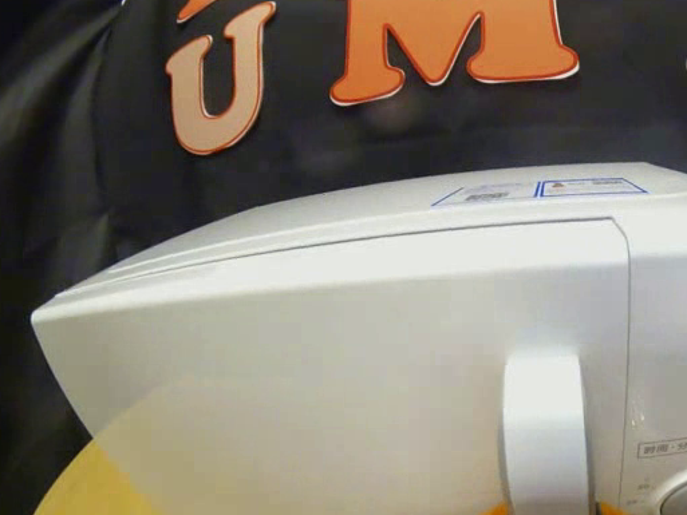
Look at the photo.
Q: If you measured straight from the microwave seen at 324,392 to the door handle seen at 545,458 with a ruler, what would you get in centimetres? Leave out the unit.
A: 7.7
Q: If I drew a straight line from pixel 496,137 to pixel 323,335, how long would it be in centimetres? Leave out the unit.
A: 53.5
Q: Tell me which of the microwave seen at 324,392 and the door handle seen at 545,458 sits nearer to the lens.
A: door handle
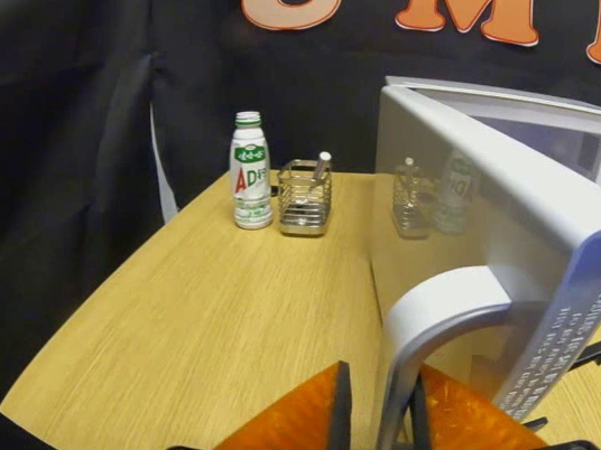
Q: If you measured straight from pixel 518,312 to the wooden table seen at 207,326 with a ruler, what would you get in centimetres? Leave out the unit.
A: 32.5
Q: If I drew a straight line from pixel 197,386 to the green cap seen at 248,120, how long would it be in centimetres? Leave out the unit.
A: 39.9
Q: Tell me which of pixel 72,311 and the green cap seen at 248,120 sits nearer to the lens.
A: green cap seen at 248,120
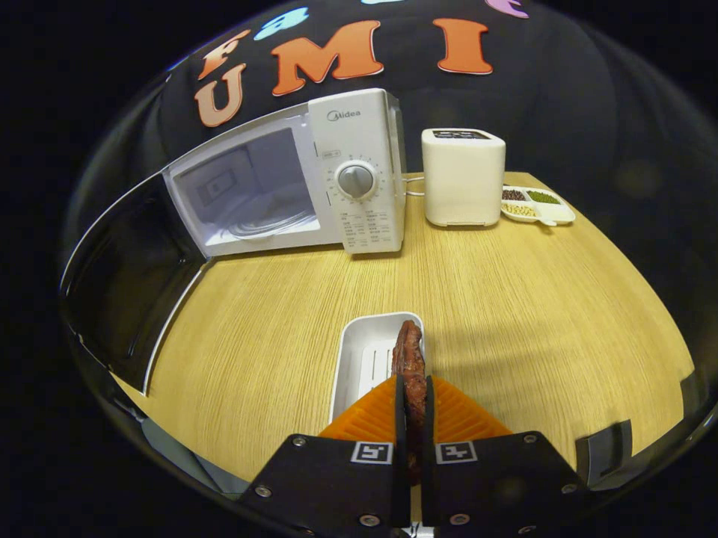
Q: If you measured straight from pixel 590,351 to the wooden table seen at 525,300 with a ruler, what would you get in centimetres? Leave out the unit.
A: 10.8
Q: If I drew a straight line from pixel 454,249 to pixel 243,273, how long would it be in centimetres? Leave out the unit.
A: 36.1
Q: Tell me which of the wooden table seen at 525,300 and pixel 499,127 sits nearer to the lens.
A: wooden table seen at 525,300
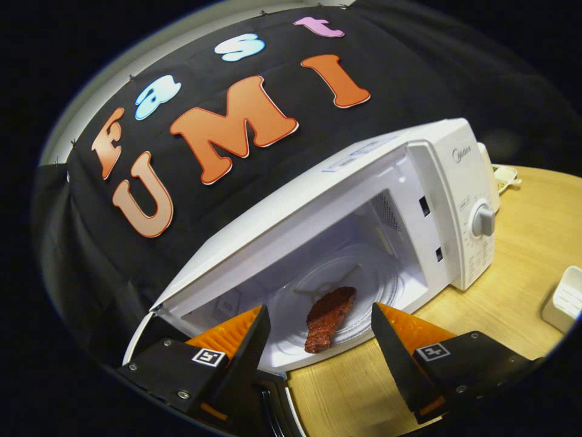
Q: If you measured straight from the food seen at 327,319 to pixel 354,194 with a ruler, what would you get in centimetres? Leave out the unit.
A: 19.3
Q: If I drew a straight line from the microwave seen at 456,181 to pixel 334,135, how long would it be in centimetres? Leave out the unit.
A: 54.0
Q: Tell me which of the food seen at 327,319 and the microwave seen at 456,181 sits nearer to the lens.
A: microwave
